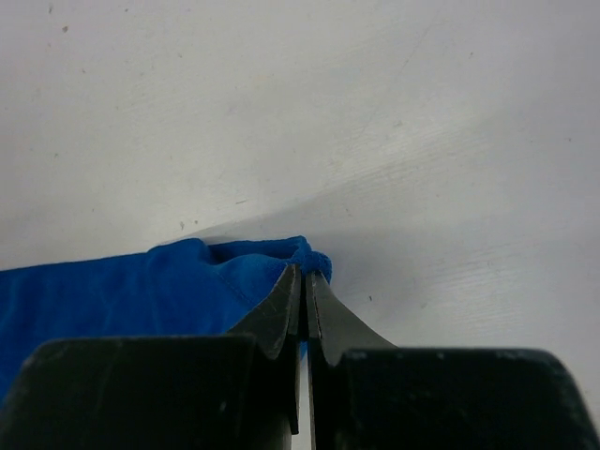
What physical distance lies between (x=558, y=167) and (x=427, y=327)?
15.8cm

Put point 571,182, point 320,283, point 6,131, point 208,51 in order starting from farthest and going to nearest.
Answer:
point 6,131 > point 208,51 > point 571,182 > point 320,283

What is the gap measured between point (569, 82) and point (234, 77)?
0.873 ft

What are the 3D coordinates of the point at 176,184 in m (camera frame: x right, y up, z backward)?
(-0.123, 0.044, -0.345)

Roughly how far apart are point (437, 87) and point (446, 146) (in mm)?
47

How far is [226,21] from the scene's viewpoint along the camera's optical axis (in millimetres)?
325

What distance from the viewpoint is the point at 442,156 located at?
0.958 feet

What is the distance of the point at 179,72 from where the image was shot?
338mm

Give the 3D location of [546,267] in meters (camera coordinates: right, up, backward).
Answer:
(0.183, -0.028, -0.280)

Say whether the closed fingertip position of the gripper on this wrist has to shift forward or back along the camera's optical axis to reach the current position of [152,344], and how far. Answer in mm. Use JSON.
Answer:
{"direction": "back", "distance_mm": 115}

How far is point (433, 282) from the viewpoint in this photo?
11.79 inches

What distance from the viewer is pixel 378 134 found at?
0.302m

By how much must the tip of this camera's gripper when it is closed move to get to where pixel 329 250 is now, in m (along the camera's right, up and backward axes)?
(0.020, 0.001, -0.167)

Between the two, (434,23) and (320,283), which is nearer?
(320,283)

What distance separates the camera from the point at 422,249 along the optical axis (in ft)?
0.984

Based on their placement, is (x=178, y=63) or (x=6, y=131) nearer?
(x=178, y=63)

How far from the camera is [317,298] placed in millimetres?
107

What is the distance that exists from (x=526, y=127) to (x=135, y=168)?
34.2 cm

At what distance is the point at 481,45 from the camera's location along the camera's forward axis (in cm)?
28.1

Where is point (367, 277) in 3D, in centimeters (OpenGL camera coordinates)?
(5.1, -4.0, -31.1)

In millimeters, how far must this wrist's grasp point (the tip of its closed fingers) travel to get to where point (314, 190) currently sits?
175

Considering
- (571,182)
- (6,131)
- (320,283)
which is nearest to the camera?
(320,283)

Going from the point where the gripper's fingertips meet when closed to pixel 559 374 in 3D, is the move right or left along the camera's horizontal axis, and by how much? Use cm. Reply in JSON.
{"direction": "right", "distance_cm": 2.4}

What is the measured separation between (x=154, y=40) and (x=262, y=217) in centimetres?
19.6

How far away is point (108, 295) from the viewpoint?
0.365 m

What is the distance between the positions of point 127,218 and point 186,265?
0.082 metres

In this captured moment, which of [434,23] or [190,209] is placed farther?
[190,209]
